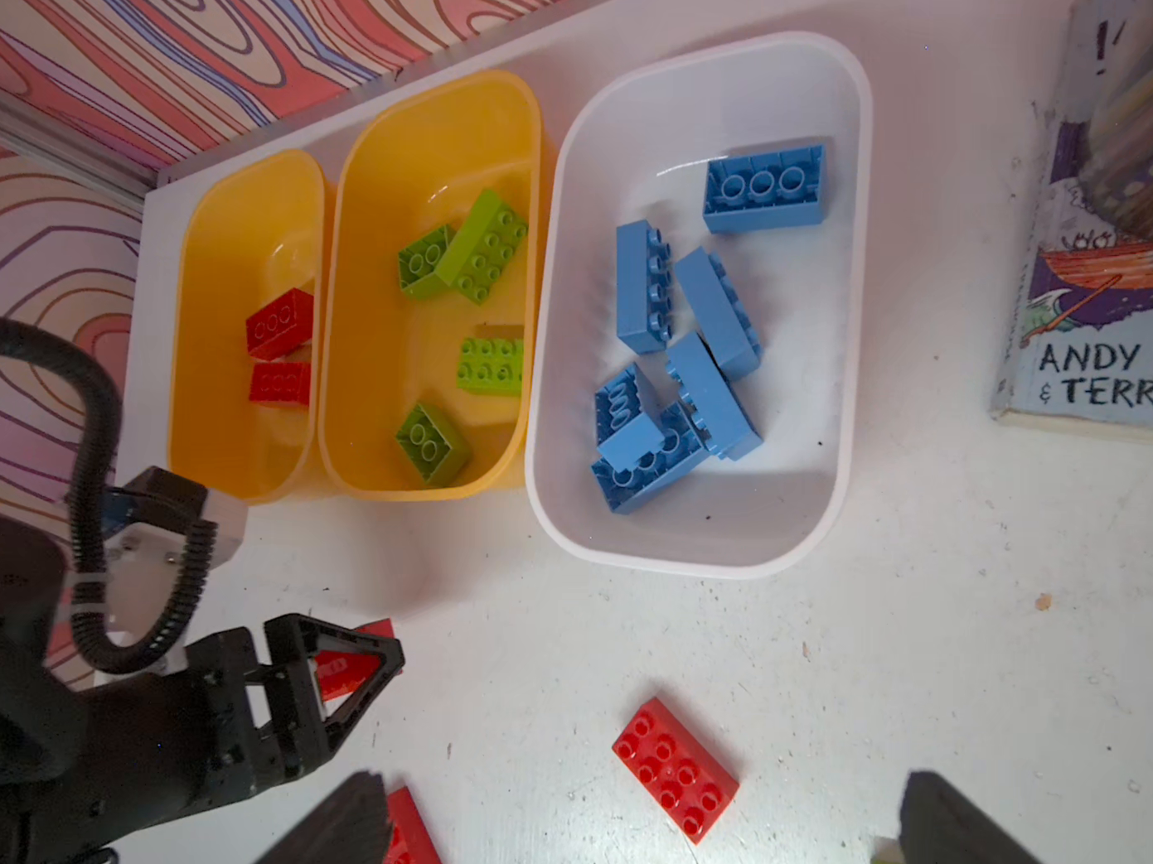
Prompt: Planning a pinch grasp: is the red lego at (670,762) narrower than the 8.1 cm finger gap? Return a boolean.
Response: True

Prompt: Identify the one closer to the camera: the red lego at (670,762) or the small lime green brick at (494,230).
Response: The red lego.

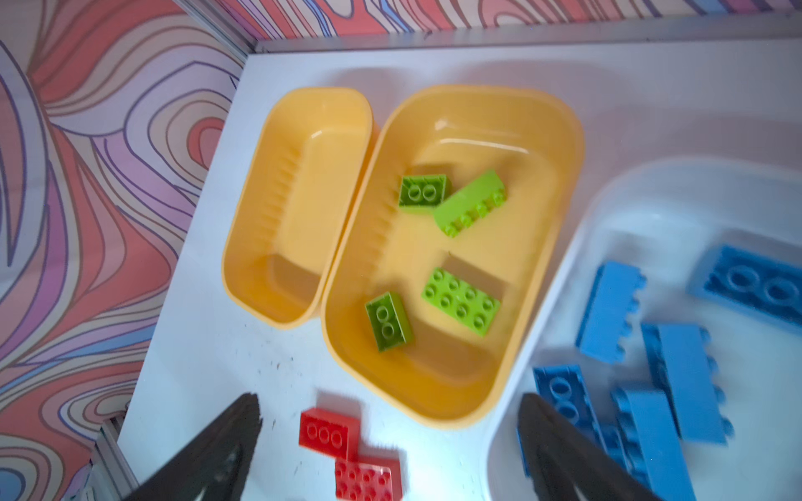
Prompt: Identify the one closer to the camera: the red lego at (330,430) or the white tub.
Response: The white tub.

